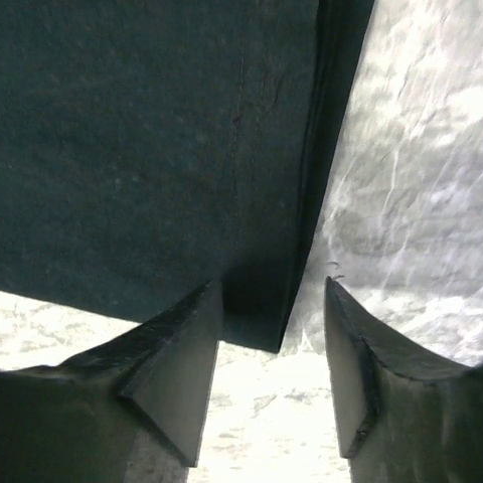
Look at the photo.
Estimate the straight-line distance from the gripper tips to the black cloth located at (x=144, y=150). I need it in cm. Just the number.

6.7

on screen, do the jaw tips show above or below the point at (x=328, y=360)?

above

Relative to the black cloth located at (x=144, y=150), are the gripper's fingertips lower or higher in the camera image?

lower

